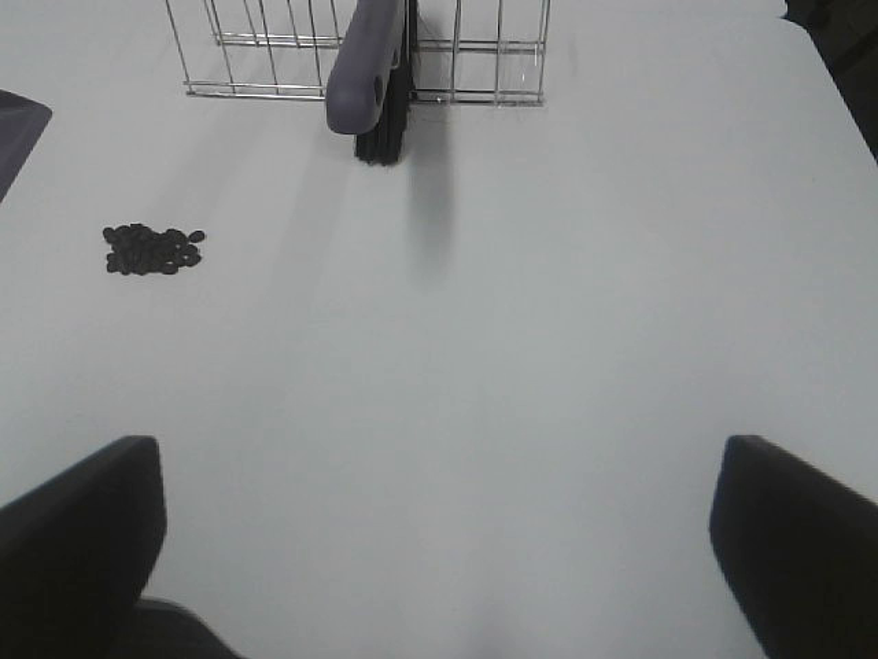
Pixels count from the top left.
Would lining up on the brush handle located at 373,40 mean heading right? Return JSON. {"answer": false}
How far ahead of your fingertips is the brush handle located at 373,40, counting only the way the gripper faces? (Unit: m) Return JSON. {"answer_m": 0.306}
